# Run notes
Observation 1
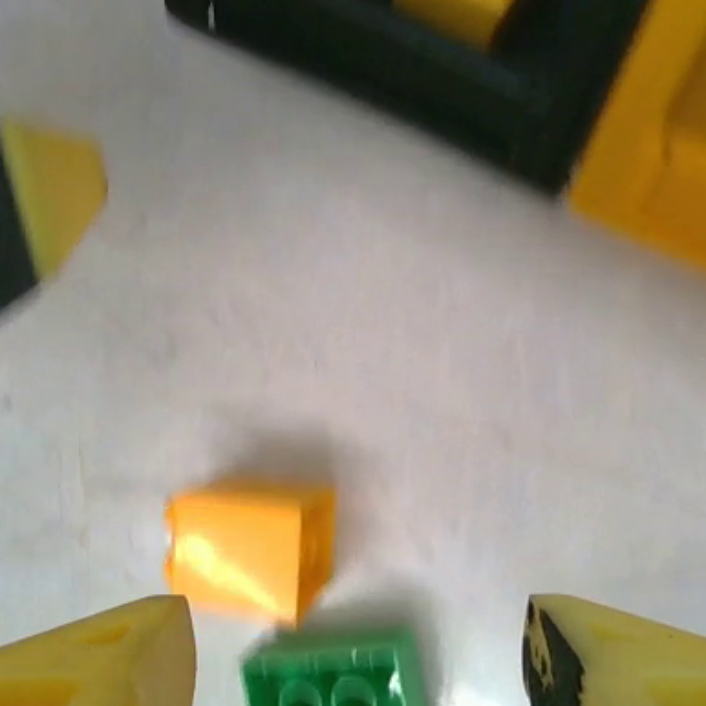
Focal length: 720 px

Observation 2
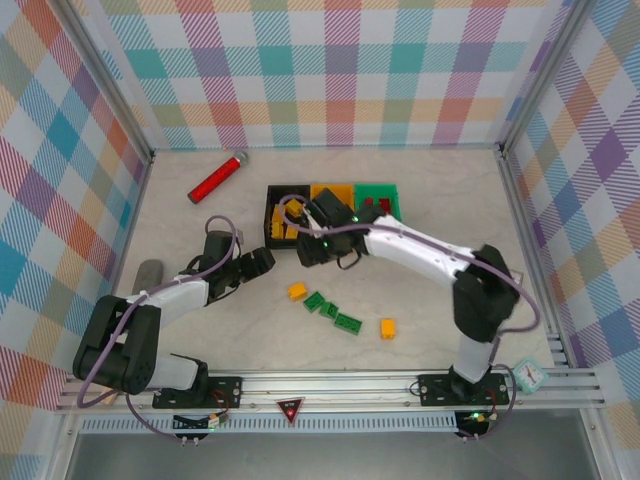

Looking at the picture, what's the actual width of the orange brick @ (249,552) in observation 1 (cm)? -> 4.8 centimetres
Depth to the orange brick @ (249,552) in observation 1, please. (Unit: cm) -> 19.6 centimetres
